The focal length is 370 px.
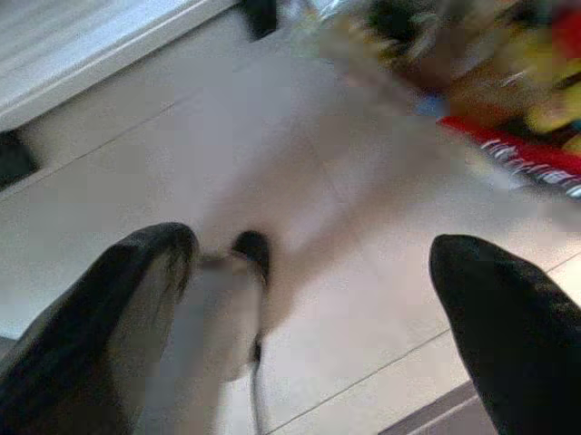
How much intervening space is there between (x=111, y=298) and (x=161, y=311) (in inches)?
0.84

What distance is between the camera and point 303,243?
627mm

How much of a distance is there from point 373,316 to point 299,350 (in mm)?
141

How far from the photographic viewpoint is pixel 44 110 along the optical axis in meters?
0.607

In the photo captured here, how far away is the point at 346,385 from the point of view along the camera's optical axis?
24.67 inches

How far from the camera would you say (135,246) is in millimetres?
76

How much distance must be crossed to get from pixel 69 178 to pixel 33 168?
59mm

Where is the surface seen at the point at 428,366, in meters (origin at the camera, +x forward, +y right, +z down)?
(0.618, 0.234, 0.260)

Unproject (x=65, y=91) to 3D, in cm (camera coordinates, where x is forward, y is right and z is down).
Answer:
(59.1, -36.4, -19.8)

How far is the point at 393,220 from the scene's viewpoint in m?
0.616

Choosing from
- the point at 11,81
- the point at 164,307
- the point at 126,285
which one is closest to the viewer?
the point at 126,285

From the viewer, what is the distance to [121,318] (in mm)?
63

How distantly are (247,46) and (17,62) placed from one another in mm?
333

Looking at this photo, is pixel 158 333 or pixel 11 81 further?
pixel 11 81

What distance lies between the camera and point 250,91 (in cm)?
61.8

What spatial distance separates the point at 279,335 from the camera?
633 millimetres

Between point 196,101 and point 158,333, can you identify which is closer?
point 158,333

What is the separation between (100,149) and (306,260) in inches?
15.67

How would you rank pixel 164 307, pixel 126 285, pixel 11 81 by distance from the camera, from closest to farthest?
pixel 126 285
pixel 164 307
pixel 11 81

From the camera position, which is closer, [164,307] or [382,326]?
[164,307]

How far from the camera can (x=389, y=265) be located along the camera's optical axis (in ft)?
2.040

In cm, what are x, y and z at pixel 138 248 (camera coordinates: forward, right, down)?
(7.6, -3.1, 0.7)

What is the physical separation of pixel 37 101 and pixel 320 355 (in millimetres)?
624
